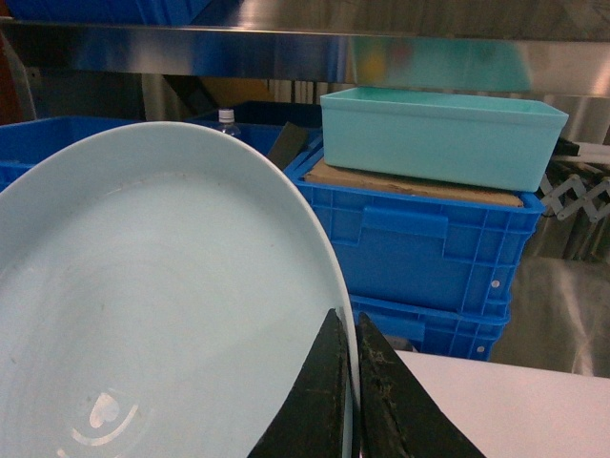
1. Does the spot at pixel <207, 435> appear deeper in the image than the teal bin located at <438, 133>?
nope
2. How far off is the blue tray located at <400, 253> from whoever took this picture?
Its depth is about 19.9 inches.
3. What's the camera's distance to the spot at pixel <449, 206>?
It's 18.1 inches away.
4. Depth reading at the spot at pixel <255, 318>?
It's about 4.6 inches away.
